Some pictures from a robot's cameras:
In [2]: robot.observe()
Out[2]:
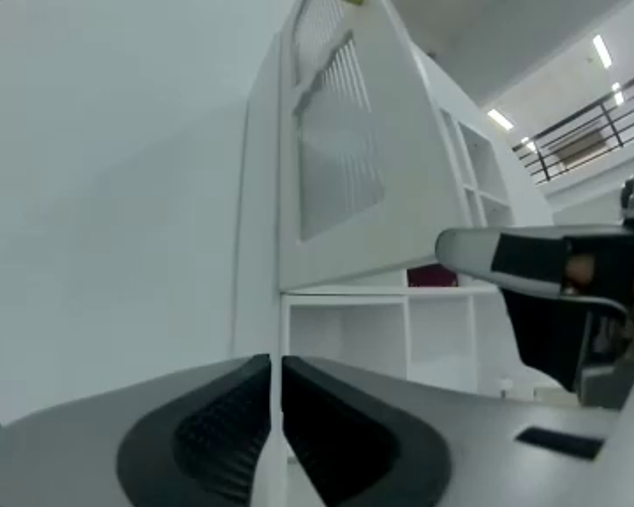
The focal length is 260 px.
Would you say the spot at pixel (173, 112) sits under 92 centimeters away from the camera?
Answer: yes
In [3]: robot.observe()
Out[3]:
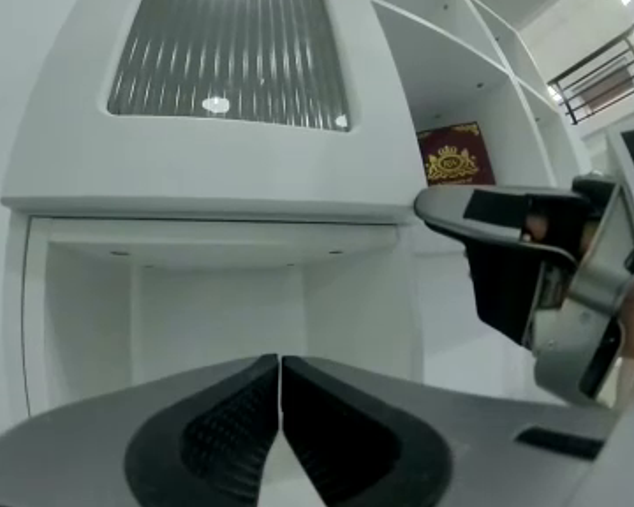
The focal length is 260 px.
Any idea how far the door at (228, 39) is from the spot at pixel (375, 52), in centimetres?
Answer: 14.6 centimeters
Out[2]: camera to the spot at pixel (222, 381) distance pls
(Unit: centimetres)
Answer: 8.5 centimeters
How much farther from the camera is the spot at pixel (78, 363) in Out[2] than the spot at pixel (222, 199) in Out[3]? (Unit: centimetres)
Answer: 27.3 centimeters
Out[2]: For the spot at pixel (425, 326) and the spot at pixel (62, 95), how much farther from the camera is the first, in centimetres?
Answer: 46.7 centimeters
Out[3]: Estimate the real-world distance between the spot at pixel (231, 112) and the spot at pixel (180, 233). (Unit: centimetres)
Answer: 9.3 centimeters
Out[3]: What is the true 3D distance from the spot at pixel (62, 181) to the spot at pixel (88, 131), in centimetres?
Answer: 3.6 centimeters
